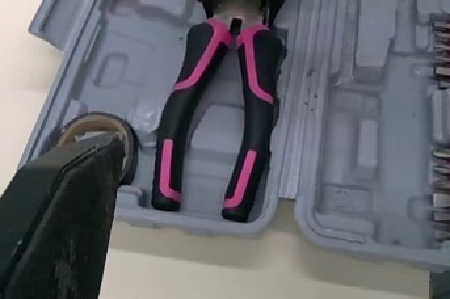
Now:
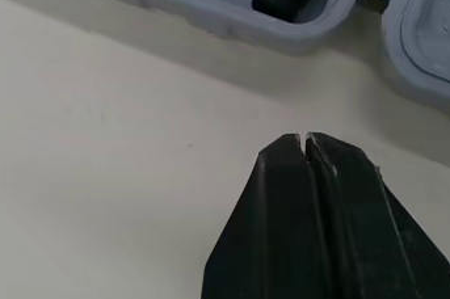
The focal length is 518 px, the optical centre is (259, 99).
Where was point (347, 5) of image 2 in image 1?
[273, 206]
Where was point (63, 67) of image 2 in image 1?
[112, 277]
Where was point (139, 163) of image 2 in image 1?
out of view
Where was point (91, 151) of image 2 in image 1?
out of view
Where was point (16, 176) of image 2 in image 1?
out of view
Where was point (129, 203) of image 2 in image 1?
out of view
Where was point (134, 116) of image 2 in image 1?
out of view
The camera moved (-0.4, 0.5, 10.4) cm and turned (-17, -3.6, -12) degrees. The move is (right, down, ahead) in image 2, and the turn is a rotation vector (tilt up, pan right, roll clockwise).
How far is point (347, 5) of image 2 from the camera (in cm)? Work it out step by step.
In image 1: (273, 206)
Lens distortion: small
Corrected for the turn = (273, 206) rotated by (17, 3.6, 12) degrees = (299, 56)
Parallax in y = 56 - 5 = 51 px
Pixels from centre = 56 - 99 = -43 px
Depth = (focal length * move down - pixels from centre * move ahead) / parallax = (518 * 0.5 - (-43) * 10.4) / 51 = (259 - (-447.2)) / 51 = 706.2 / 51 = 13.8 cm
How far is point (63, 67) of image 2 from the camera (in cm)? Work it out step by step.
In image 1: (112, 277)
Lens distortion: small
Corrected for the turn = (112, 277) rotated by (17, 3.6, 12) degrees = (136, 88)
Parallax in x = 136 - 63 = 73 px
Pixels from centre = 136 - 259 = -123 px
Depth = (focal length * move right - pixels from centre * move ahead) / parallax = (518 * (-0.4) - (-123) * 10.4) / 73 = (-207.2 - (-1279.2)) / 73 = 1072 / 73 = 14.7 cm
